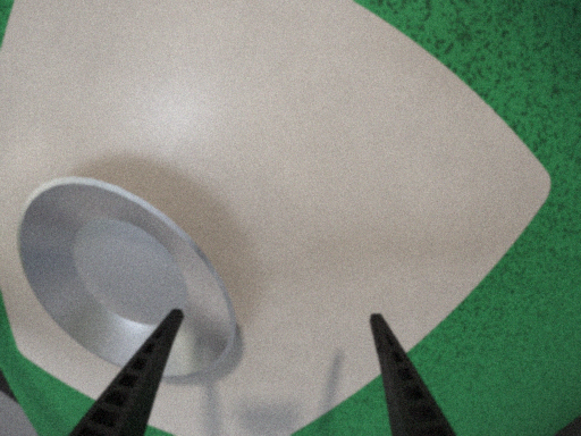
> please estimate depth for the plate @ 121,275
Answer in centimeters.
Approximately 15.5 cm.
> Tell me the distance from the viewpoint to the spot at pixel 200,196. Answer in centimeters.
Approximately 13.5 cm.
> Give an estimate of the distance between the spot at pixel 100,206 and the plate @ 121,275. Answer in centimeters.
Approximately 4.8 cm.
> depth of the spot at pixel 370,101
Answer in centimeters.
Approximately 11.4 cm.
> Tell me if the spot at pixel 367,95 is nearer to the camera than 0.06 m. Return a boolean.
False
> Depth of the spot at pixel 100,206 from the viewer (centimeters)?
Approximately 12.8 cm.
